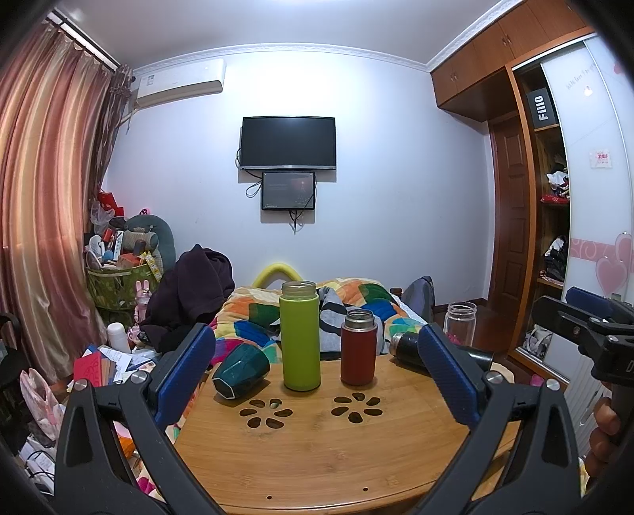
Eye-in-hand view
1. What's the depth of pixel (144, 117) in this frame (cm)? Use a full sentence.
Pixel (144, 117) lies at roughly 154.2 centimetres from the camera.
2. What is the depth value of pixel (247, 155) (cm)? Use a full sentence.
The estimated depth of pixel (247, 155) from the camera is 169.5 centimetres.
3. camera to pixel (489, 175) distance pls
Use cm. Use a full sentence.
The distance between the lens and pixel (489, 175) is 205.0 centimetres.
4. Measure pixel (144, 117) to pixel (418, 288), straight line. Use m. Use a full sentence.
A straight line from pixel (144, 117) to pixel (418, 288) would be 2.897 metres long.
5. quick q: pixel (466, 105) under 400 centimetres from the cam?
yes
